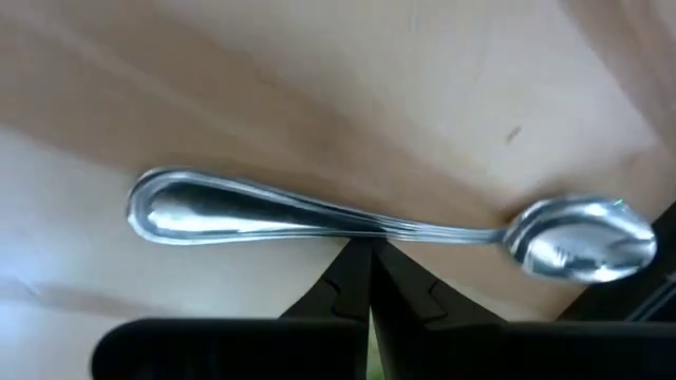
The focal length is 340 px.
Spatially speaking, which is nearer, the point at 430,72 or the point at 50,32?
the point at 50,32

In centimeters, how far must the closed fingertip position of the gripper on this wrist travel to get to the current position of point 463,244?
4.0

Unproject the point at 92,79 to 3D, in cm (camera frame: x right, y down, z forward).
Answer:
(-4.8, -2.2, 6.6)

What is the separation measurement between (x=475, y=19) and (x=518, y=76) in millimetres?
24

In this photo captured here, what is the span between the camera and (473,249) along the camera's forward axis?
0.13 meters

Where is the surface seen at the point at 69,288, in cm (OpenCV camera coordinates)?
(-6.8, 2.4, 8.6)

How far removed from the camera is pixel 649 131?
130 millimetres

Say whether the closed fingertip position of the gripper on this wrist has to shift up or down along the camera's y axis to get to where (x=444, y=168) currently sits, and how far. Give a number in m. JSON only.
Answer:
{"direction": "up", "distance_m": 0.026}

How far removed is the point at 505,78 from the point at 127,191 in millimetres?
103

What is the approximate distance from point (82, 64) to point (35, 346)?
0.254 ft

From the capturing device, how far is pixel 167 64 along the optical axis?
6.9cm

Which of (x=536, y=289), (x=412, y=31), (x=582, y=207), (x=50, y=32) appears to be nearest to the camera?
(x=50, y=32)

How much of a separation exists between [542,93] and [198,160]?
101mm

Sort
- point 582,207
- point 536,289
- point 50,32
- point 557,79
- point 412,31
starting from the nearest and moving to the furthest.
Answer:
point 50,32 < point 412,31 < point 557,79 < point 582,207 < point 536,289

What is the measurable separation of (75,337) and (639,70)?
190 mm

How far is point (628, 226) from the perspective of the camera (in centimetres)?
13.1

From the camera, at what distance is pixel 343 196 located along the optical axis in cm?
9.9

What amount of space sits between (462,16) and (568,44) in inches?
1.53

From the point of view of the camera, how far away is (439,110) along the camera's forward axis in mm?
95

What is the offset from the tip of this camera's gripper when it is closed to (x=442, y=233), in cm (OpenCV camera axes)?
(2.6, -0.4, 1.1)

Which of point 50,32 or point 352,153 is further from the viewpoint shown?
point 352,153

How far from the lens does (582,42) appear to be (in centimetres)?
10.0

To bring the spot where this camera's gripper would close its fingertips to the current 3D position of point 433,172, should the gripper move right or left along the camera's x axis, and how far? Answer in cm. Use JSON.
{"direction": "right", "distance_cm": 1.9}

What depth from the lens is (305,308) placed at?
0.06 meters

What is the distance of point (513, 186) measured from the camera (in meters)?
0.12

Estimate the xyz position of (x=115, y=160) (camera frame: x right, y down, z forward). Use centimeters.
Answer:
(-4.9, -0.7, 7.5)
